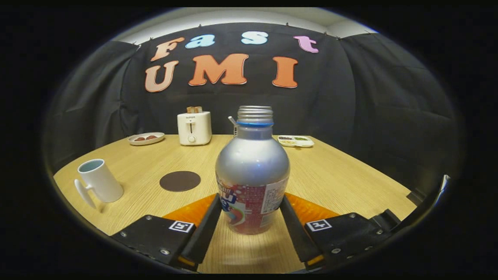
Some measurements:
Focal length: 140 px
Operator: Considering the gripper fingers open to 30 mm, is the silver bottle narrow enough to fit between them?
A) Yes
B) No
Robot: B
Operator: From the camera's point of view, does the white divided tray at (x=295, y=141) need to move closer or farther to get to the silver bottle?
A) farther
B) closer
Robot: B
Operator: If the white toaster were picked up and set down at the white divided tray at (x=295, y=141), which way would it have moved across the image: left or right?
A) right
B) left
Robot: A
